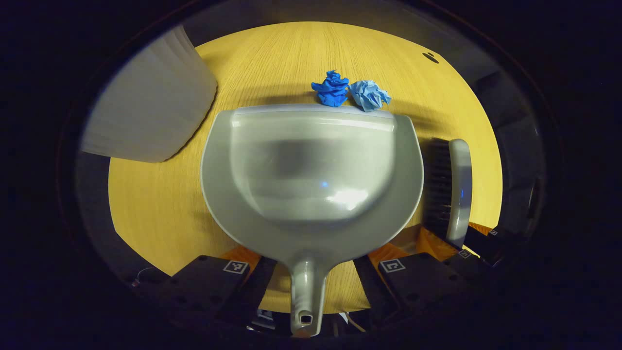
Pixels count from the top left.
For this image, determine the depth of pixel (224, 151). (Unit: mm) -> Close to 155 millimeters.
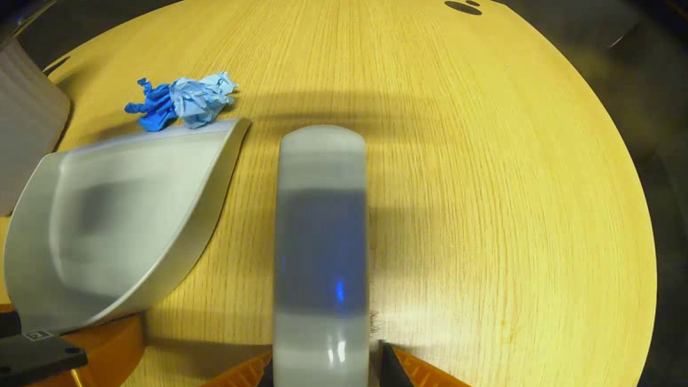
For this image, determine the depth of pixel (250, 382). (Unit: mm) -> Close to 84 millimeters.
